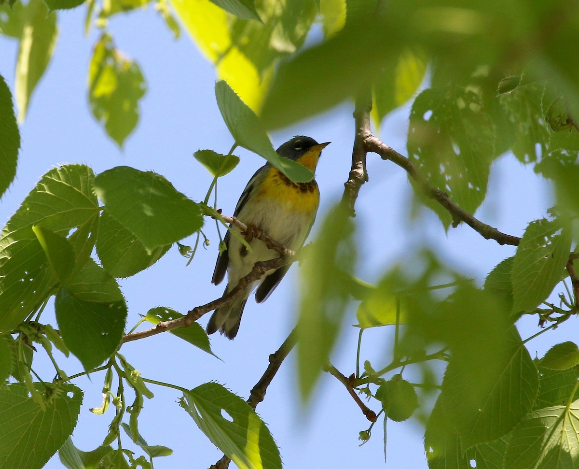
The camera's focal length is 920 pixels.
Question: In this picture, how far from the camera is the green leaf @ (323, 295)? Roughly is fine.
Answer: About 365 mm

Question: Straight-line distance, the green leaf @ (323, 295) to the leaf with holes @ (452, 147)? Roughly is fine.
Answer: About 83 mm

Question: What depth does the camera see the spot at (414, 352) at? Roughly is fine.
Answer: About 373 mm

